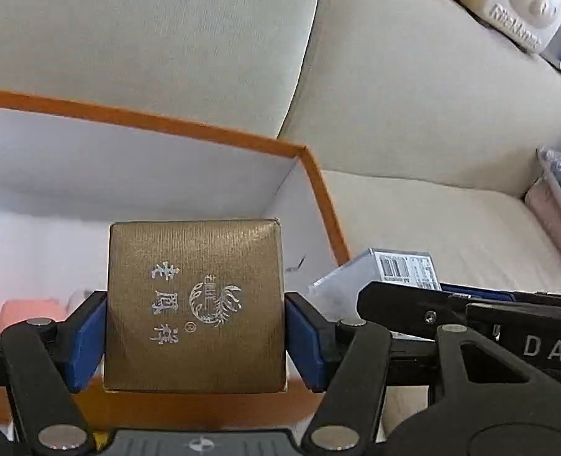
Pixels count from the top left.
Operator: Say which is nearer to the lens: point <369, 174> or point <43, 296>.
Robot: Point <43, 296>.
Operator: Tell me the distance from the camera to point <537, 271>.
Robot: About 73.1 cm.
Operator: How far away does point <356, 228> sit from the point where this was shot?
Robot: About 57.4 cm.
